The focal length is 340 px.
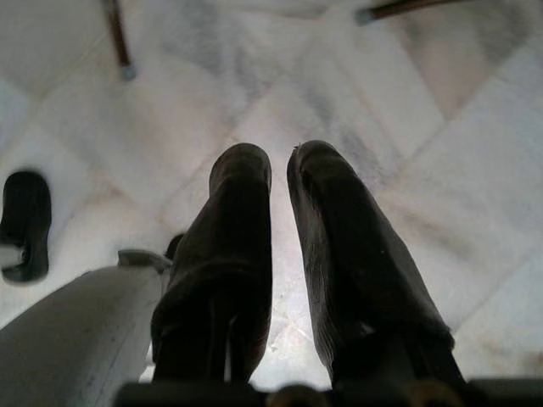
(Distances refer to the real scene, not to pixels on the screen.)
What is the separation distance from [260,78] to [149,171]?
26.4 centimetres

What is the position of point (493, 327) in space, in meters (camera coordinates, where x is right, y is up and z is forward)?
(0.477, -0.280, 0.721)

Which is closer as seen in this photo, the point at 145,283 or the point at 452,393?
the point at 452,393

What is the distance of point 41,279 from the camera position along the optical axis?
1.972 feet

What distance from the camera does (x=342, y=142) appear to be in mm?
648

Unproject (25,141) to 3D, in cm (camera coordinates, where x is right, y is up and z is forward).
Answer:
(-42.5, 9.8, 58.2)

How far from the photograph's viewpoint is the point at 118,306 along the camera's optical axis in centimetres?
20.8

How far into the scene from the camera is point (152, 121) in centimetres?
60.4

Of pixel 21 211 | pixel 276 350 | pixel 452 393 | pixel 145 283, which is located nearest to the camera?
pixel 452 393

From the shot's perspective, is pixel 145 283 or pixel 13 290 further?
pixel 13 290

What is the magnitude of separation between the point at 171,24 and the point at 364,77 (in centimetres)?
36.4

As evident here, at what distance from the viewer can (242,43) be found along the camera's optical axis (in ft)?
2.01

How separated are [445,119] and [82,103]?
2.239 ft

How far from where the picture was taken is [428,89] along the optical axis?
26.35 inches

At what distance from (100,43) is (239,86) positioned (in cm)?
24.6

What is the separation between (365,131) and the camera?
652 mm

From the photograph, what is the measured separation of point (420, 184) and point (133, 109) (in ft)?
1.84

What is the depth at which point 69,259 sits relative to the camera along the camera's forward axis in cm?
60.9

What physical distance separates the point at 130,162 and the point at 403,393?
619mm

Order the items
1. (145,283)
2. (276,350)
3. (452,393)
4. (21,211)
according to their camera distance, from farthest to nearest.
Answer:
(276,350) → (21,211) → (145,283) → (452,393)

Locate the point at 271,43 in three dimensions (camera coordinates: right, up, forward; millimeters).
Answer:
(-1, 282, 618)

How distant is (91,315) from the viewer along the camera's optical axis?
0.606 feet

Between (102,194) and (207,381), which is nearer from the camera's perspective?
(207,381)
